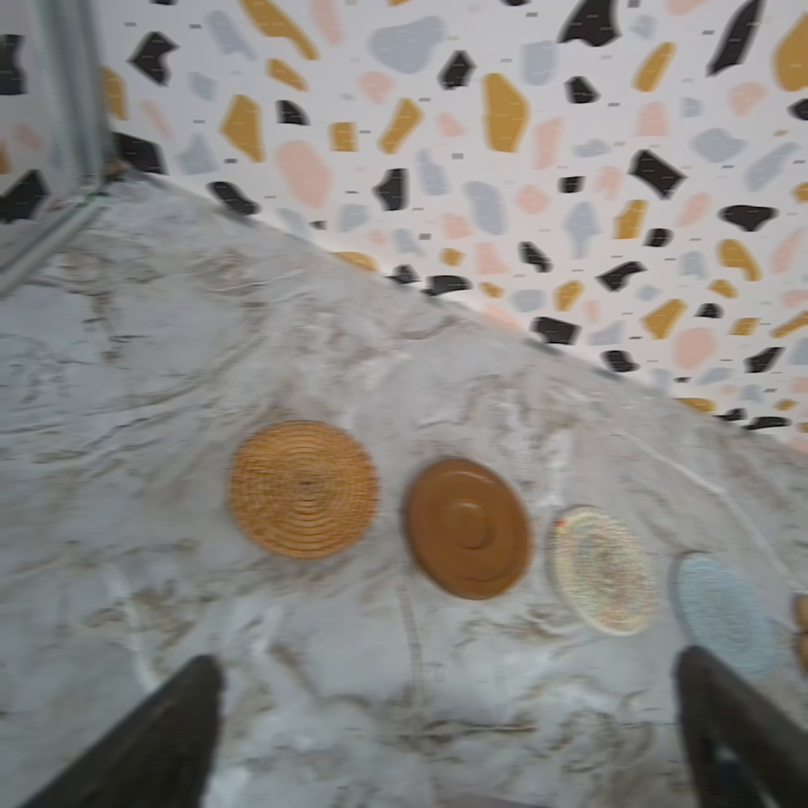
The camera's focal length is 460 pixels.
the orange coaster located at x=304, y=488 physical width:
4.2 inches
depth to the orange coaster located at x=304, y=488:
13.3 inches
